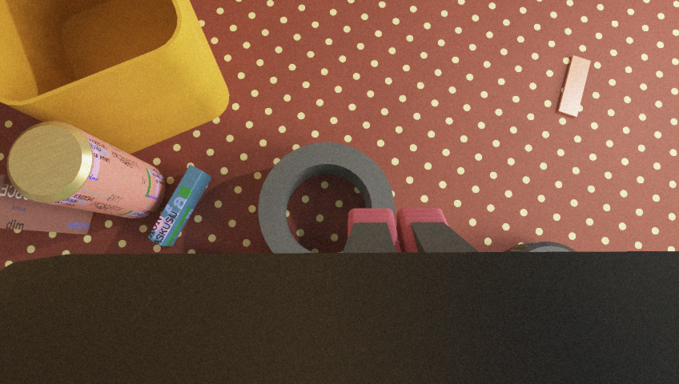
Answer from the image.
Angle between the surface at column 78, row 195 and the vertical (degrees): 1 deg
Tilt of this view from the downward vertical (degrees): 8 deg
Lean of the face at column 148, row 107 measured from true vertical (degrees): 0 deg
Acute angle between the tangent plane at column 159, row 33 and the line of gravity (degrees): 90 deg
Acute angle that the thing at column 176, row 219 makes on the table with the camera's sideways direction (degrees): 63 deg
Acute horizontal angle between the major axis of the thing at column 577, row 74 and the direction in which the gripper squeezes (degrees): 72 deg
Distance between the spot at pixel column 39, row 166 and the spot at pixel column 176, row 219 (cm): 12 cm
